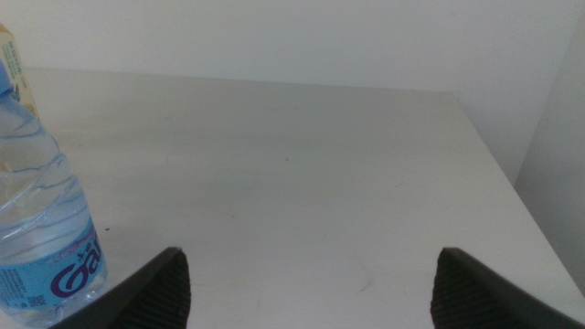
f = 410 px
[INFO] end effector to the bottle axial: 10 centimeters.
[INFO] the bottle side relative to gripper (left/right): Left.
